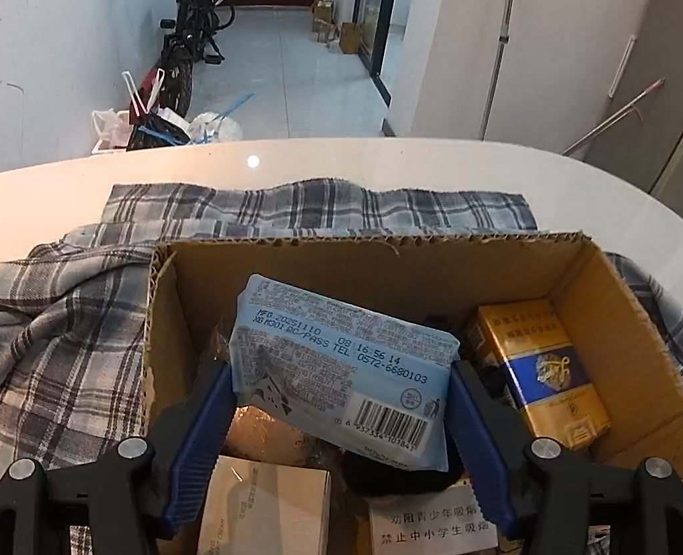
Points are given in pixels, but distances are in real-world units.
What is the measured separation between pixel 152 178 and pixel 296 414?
287 mm

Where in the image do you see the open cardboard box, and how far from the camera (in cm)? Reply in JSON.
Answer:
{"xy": [394, 265], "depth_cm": 16.6}

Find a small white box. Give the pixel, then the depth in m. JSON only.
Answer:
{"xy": [266, 529], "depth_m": 0.118}

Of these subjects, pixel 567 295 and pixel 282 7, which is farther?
pixel 282 7

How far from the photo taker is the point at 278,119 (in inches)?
71.97

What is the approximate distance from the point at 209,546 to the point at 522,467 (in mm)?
105

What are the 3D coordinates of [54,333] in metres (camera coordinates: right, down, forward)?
(-0.170, 0.035, 0.197)

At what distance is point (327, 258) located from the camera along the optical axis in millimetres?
158

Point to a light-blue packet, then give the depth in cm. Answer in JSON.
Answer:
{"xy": [341, 367], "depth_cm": 11.0}

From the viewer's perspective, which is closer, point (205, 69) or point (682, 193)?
point (682, 193)

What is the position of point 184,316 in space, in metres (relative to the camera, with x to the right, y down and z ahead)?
(-0.067, 0.017, 0.165)

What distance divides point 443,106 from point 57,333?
1.50 metres

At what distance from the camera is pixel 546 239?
0.18m

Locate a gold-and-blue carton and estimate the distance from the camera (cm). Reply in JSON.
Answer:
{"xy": [537, 370], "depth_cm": 18.0}

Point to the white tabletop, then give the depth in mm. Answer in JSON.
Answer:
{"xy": [640, 205], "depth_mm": 409}

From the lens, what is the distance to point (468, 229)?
0.32 metres

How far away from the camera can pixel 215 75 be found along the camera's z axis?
2086 millimetres

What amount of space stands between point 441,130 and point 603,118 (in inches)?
33.74

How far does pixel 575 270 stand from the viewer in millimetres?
194

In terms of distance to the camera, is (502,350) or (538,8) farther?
(538,8)

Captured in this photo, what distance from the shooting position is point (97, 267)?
0.701 ft

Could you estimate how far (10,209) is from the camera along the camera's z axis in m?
0.28
